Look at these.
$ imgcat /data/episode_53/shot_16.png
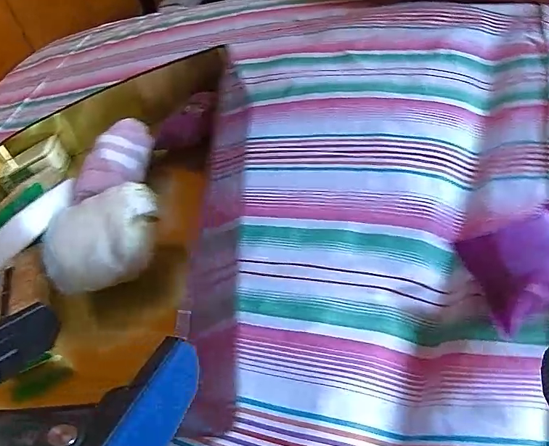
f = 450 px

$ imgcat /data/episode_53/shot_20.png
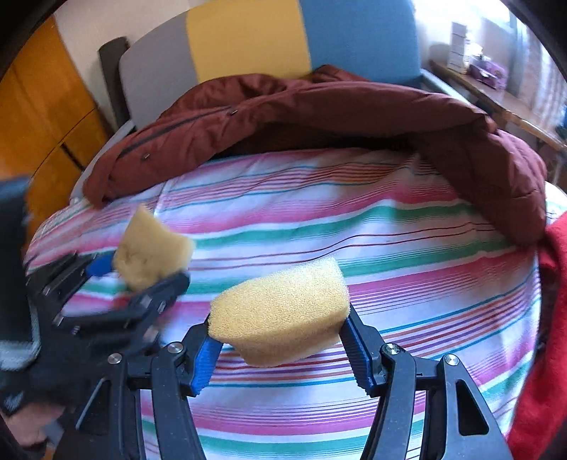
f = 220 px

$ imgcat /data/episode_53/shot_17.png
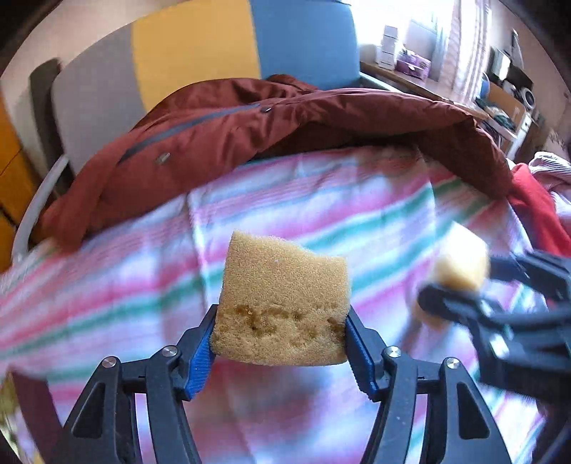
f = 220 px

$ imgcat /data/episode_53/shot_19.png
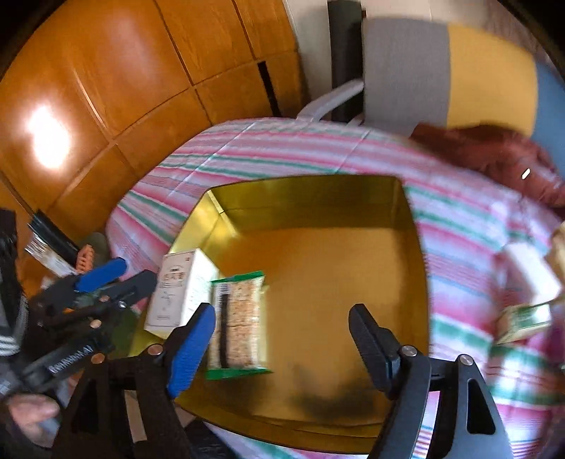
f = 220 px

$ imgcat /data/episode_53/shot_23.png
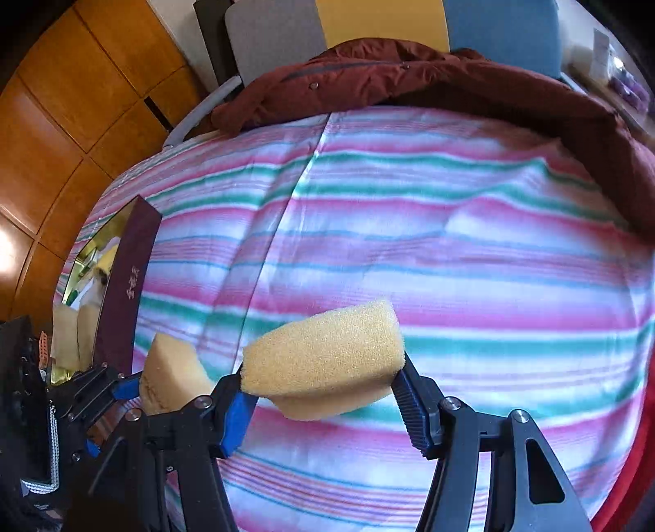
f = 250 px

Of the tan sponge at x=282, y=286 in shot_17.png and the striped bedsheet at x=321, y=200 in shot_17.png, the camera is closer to the tan sponge.
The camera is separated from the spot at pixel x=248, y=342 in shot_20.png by 90mm.
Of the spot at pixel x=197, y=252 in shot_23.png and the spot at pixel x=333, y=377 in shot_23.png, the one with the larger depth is the spot at pixel x=197, y=252 in shot_23.png.
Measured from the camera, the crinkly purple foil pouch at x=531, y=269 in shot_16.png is 161mm away.
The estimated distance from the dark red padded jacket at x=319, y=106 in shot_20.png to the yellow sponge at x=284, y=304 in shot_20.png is 188mm.
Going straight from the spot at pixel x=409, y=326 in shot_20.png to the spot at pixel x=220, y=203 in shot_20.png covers 207mm.
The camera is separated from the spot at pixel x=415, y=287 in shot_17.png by 146mm.
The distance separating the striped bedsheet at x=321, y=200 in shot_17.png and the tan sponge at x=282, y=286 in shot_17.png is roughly 128mm.
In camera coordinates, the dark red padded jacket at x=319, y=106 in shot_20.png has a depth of 179mm.
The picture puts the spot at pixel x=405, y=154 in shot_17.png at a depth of 244mm.
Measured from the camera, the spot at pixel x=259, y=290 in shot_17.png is 90mm away.
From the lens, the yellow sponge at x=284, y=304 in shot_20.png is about 94mm away.
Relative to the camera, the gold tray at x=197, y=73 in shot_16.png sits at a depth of 349mm.
